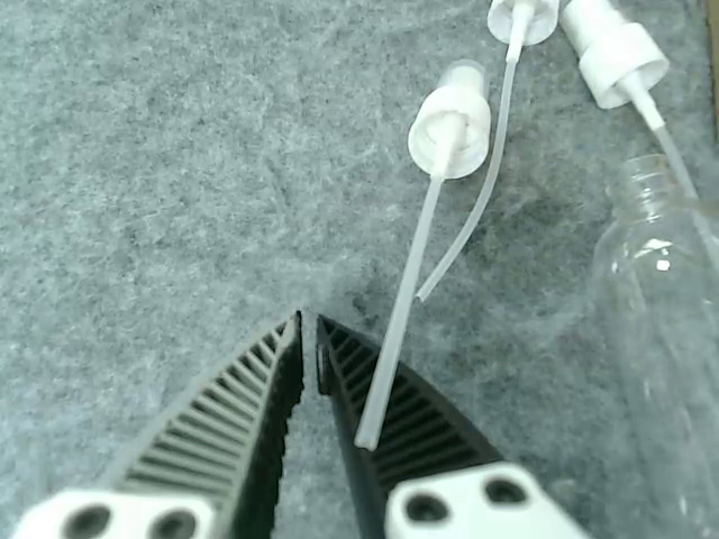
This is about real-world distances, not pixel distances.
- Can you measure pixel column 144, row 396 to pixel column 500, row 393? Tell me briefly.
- Estimated: 0.099 m.
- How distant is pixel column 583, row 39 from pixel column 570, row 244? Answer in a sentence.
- It's about 0.067 m.
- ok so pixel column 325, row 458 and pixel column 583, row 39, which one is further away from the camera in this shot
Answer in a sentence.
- Pixel column 583, row 39 is further.
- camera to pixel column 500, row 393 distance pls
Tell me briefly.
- Somewhere near 0.141 m.
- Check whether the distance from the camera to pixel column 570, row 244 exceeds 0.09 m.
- Yes
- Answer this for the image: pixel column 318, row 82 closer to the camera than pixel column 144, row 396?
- No
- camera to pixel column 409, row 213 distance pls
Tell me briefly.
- Approximately 0.154 m.
